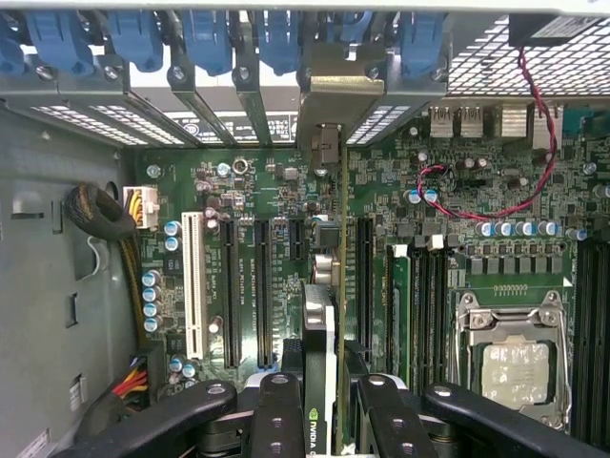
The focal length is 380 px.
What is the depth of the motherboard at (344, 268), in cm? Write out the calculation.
Actual size ≈ 27.4 cm
Opposite edges: (144, 268), (579, 268)
Size in pixels = 579 − 144 = 435 px
Distance = focal length × actual size / size in pixels = 380 × 27.4 / 435 = 23.9 cm
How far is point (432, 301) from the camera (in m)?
0.23
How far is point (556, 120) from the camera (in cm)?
20.3
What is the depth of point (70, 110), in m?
0.13
